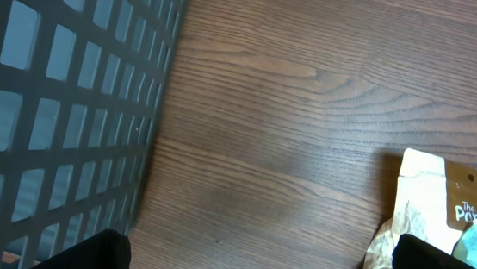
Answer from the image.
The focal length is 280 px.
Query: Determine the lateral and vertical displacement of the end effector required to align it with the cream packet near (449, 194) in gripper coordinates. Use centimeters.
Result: 17.7 cm right and 7.9 cm down.
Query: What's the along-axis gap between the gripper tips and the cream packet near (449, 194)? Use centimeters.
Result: Approximately 14.0 cm.
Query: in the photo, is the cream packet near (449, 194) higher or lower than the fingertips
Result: Higher.
